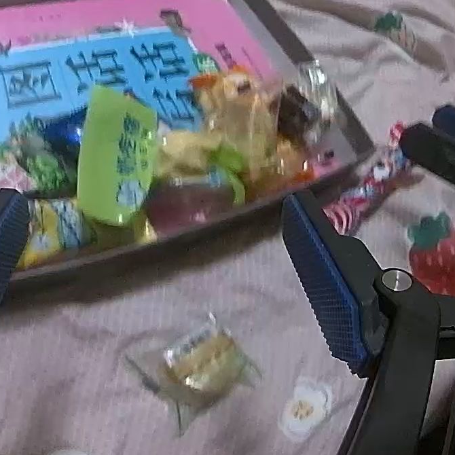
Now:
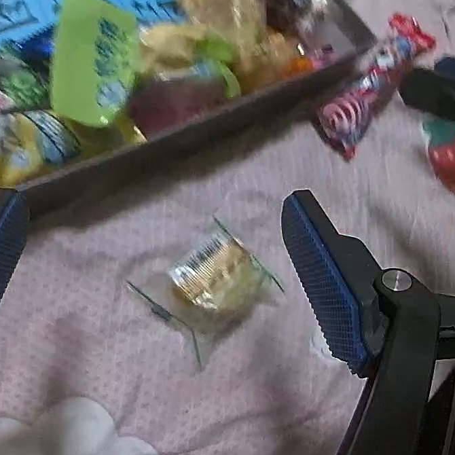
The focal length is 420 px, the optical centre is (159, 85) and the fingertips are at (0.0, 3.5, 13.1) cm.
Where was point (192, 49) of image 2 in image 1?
[207, 159]
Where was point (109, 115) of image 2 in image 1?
[126, 215]
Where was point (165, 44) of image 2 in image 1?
[183, 153]
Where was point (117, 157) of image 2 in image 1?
[128, 252]
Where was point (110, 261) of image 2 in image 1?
[111, 337]
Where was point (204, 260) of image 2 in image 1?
[195, 346]
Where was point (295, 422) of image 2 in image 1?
out of view
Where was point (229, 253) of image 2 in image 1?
[218, 342]
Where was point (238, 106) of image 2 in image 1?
[242, 213]
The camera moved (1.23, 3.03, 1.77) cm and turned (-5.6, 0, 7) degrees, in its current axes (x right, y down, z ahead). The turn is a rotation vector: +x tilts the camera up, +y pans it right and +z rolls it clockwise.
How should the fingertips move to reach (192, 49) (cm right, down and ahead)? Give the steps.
Same point in image 1: (207, 159)
Lens distortion: small
Without the rotation = (207, 159) rotated by (5.6, 0, -7) degrees = (213, 111)
Parallax in y = 111 - 49 = 62 px
Pixels from centre = 111 - 85 = 26 px
Depth = (focal length * move down - pixels from centre * move ahead) / parallax = (420 * 3.03 - 26 * 1.77) / 62 = (1272.6 - 46.02) / 62 = 1226.58 / 62 = 19.8 cm
Right of the camera = (x - centre x) * depth / focal length = (192 - 159) * 19.8 / 420 = 1.6 cm
Down from the camera = (y - centre y) * depth / focal length = (49 - 85) * 19.8 / 420 = -1.7 cm
From the fingertips = (right, down, depth) - fingertips = (1.6, -1.7, 19.8) - (0.0, 3.5, 13.1) = (1.6, -5.2, 6.7) cm
Is that point where the fingertips would close? no
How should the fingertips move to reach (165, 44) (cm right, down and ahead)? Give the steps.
Same point in image 1: (183, 153)
Lens distortion: small
Without the rotation = (183, 153) rotated by (5.6, 0, -7) degrees = (188, 108)
Parallax in y = 108 - 44 = 64 px
Pixels from centre = 108 - 85 = 23 px
Depth = (focal length * move down - pixels from centre * move ahead) / parallax = (420 * 3.03 - 23 * 1.77) / 64 = (1272.6 - 40.71) / 64 = 1231.89 / 64 = 19.2 cm
Right of the camera = (x - centre x) * depth / focal length = (165 - 159) * 19.2 / 420 = 0.3 cm
Down from the camera = (y - centre y) * depth / focal length = (44 - 85) * 19.2 / 420 = -1.9 cm
From the fingertips = (right, down, depth) - fingertips = (0.3, -1.9, 19.2) - (0.0, 3.5, 13.1) = (0.3, -5.4, 6.1) cm
Is that point where the fingertips would close? no
